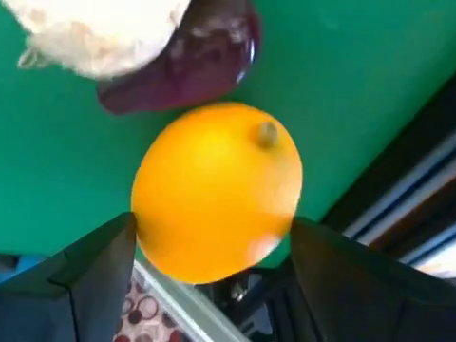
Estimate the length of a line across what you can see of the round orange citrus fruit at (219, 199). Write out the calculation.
Real span ~ 5.5 cm
Endpoints: (182, 116), (249, 266)
Span in the image = sqrt((249 - 182)**2 + (266 - 116)**2) = 164 px
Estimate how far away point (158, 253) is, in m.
0.108
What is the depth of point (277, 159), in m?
0.094
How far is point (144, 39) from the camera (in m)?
0.065
